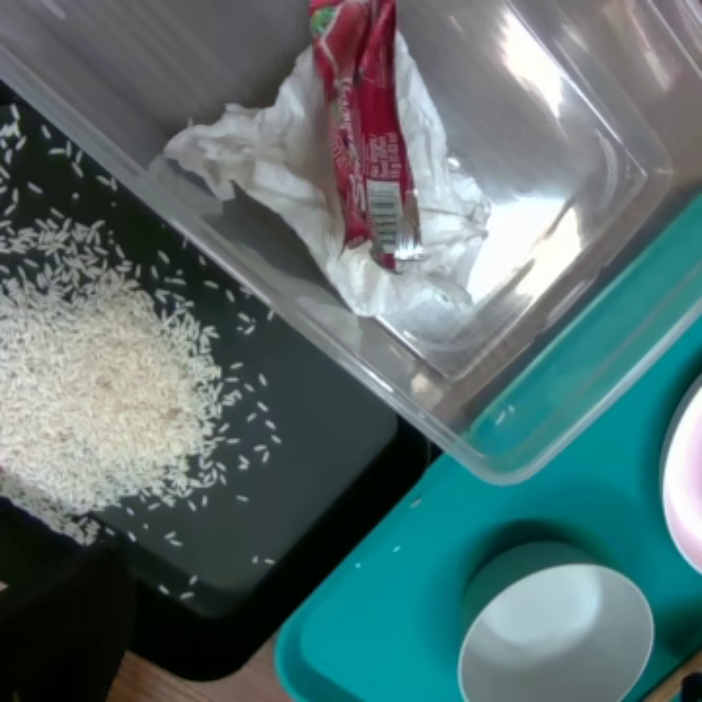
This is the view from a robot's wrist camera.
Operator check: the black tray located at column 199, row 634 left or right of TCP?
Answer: Left
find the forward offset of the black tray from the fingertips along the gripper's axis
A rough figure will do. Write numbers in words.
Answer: Eighteen centimetres
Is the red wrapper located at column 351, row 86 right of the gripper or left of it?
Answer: Left
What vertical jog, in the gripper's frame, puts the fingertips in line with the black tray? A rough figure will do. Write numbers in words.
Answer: Down twenty-three centimetres
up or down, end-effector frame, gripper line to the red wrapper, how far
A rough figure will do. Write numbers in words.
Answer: Up six centimetres
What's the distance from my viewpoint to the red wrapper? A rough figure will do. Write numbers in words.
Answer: Twenty-six centimetres
